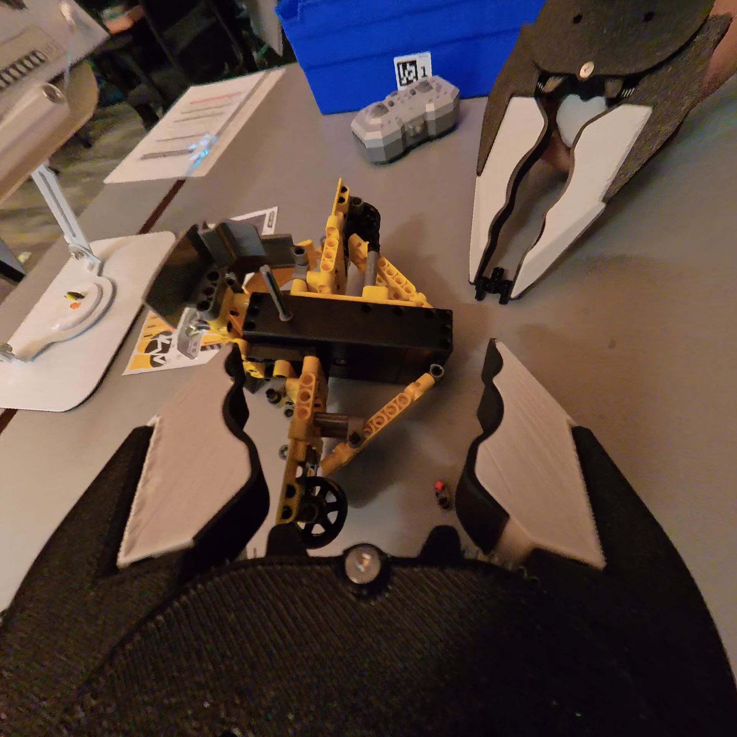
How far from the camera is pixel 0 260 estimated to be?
147.8 cm

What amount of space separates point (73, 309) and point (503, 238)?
1.397 ft

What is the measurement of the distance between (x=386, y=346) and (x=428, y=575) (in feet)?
0.36

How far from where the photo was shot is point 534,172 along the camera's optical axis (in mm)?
266

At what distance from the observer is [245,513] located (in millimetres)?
67

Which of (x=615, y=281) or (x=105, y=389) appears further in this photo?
(x=105, y=389)

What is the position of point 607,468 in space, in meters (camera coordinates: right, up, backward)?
(0.057, -0.024, -0.074)

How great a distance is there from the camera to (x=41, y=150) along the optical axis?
0.23 m

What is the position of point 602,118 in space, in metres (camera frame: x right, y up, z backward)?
(0.118, 0.126, -0.155)

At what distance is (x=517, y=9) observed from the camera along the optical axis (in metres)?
0.27

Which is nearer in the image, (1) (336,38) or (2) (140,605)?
(2) (140,605)

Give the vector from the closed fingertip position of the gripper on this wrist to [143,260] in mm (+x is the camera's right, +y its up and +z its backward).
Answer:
(-257, 110, -201)

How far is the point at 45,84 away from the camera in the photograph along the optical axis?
8.93 inches

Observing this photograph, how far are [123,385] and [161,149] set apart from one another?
445 millimetres

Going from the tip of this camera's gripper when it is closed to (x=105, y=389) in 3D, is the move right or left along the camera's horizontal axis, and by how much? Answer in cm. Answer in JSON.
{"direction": "left", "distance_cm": 23.5}

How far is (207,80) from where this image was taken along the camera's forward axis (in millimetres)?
1610

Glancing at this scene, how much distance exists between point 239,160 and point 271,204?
0.13m

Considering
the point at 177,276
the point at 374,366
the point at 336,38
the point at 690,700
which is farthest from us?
the point at 336,38

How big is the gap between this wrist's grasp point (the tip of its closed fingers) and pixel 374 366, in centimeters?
2.4

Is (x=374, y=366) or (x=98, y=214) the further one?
(x=98, y=214)

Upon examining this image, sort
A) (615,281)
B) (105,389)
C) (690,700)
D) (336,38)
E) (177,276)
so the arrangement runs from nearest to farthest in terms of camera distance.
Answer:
1. (690,700)
2. (177,276)
3. (615,281)
4. (105,389)
5. (336,38)

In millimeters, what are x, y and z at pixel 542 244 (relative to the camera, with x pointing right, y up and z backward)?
(101, 72, -179)

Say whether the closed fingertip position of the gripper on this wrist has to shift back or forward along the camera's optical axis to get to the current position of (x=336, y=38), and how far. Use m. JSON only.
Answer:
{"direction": "forward", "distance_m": 0.173}

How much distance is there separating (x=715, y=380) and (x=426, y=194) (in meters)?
0.25

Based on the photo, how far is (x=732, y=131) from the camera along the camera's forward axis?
0.765ft

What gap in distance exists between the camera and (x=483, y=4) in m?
0.27

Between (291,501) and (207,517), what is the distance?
6.8cm
